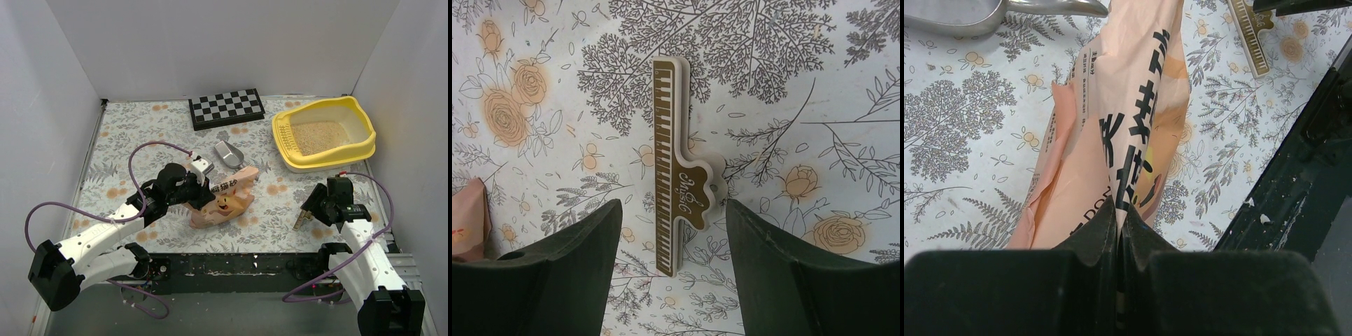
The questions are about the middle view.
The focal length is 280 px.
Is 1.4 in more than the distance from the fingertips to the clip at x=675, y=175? Yes
